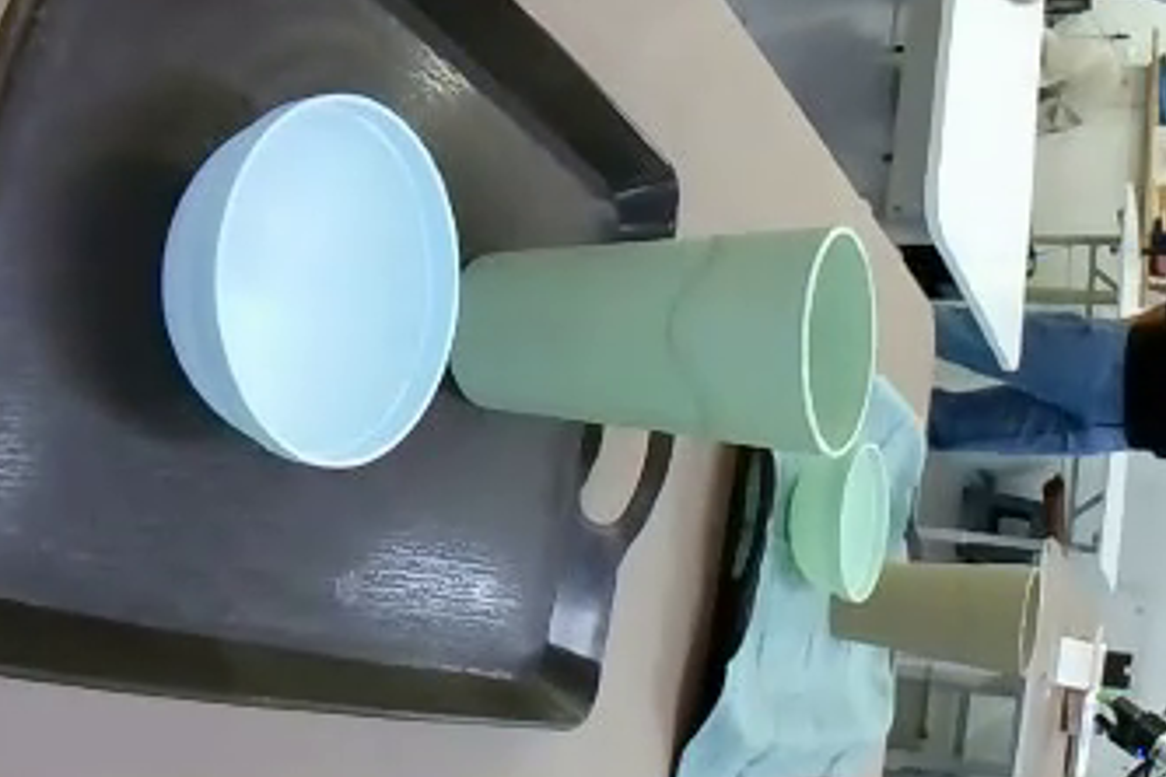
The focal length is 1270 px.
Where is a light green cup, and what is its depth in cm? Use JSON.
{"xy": [730, 341], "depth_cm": 45.5}
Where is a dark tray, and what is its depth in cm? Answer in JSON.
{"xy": [85, 533], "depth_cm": 36.6}
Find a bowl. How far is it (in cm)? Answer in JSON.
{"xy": [838, 498], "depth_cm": 89.0}
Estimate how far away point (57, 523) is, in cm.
35.3
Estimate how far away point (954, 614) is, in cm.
95.7
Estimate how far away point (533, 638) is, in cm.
65.1
